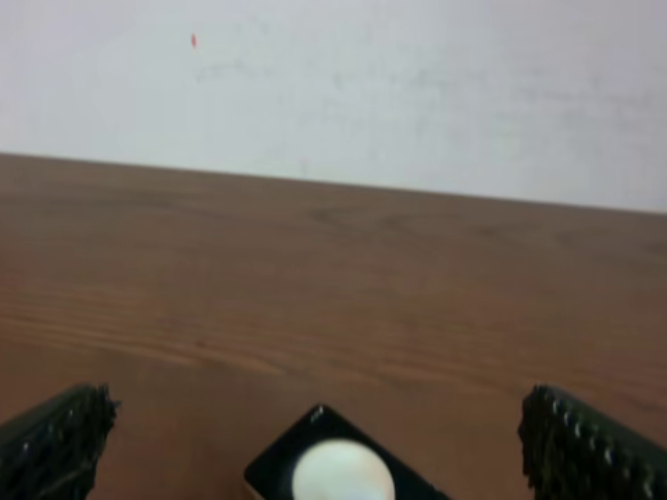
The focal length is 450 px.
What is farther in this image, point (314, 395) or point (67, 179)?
point (67, 179)

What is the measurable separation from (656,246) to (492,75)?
0.918 ft

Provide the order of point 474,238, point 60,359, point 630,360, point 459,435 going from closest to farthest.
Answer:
point 459,435 < point 60,359 < point 630,360 < point 474,238

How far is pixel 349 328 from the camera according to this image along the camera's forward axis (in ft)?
1.205

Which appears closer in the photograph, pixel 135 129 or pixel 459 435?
pixel 459 435

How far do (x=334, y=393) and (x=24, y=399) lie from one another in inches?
7.89

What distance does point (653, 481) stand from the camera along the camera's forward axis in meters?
0.065

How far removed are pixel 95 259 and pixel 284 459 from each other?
0.277 m

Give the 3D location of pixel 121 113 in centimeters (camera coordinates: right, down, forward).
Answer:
(-27.9, -18.0, 58.1)

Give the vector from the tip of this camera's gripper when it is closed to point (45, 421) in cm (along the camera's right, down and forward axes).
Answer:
(-4.6, -0.4, -1.9)

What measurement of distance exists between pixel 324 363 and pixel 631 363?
0.803 ft

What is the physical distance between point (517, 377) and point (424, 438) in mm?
98

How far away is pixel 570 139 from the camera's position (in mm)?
581

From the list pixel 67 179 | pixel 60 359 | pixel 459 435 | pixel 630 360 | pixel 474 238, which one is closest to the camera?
pixel 459 435

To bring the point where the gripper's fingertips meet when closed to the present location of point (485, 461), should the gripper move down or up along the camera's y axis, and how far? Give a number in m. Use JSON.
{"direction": "down", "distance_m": 0.094}

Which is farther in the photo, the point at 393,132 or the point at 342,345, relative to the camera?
the point at 393,132

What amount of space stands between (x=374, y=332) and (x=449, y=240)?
186mm

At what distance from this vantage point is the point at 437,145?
1.935 ft

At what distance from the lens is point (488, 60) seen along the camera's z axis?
53.6cm

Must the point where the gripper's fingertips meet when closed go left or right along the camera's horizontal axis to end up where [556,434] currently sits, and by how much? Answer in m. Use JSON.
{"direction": "right", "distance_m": 0.047}

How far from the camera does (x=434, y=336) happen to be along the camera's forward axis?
0.369m

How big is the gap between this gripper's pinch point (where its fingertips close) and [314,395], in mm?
221

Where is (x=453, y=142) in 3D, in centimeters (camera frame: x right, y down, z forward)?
(15.4, -13.9, 58.7)

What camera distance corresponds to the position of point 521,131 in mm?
577

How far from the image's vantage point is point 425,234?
518 mm

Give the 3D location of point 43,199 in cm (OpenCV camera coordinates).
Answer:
(-33.7, -5.9, 51.0)

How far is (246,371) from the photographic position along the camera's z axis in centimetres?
31.8
